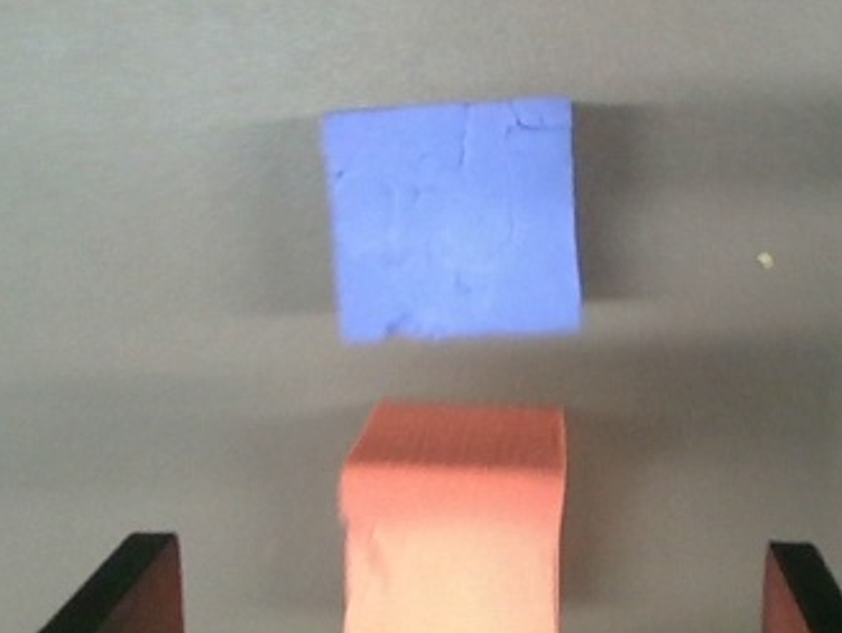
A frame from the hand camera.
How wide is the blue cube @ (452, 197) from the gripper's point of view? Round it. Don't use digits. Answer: Six centimetres.
